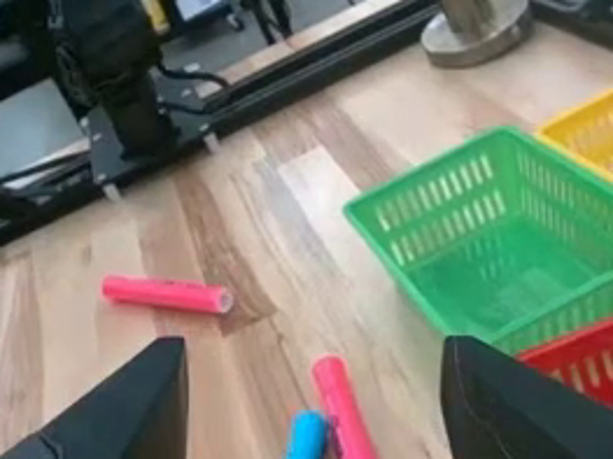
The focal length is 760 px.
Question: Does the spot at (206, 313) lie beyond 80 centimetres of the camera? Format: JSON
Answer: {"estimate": false}

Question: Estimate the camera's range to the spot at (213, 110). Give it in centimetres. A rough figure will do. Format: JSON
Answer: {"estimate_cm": 75}

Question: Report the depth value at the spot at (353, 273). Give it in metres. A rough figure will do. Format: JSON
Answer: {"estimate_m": 0.49}

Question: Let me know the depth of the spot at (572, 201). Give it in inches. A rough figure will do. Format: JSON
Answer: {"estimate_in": 17}

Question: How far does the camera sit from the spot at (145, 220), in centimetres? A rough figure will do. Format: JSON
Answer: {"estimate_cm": 66}

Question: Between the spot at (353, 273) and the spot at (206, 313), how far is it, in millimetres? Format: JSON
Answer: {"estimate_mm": 104}

